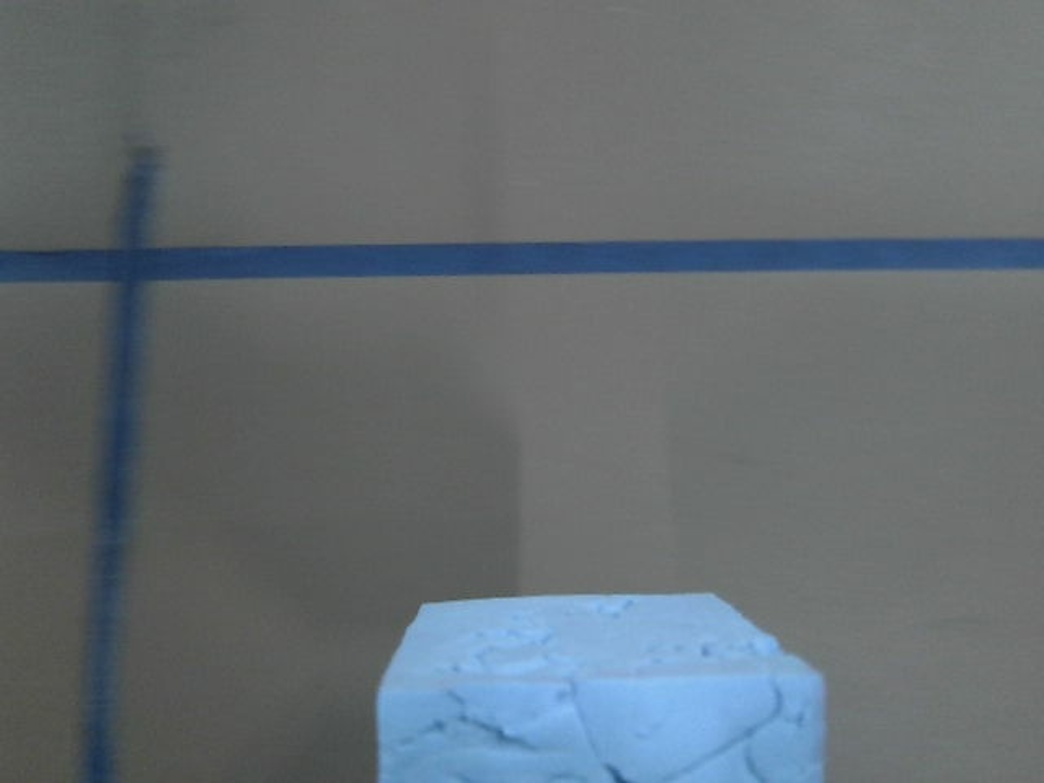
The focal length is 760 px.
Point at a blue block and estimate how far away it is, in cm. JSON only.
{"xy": [545, 689], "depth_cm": 12.8}
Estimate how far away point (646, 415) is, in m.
0.23
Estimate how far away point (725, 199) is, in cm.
23.5
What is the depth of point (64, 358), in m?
0.23
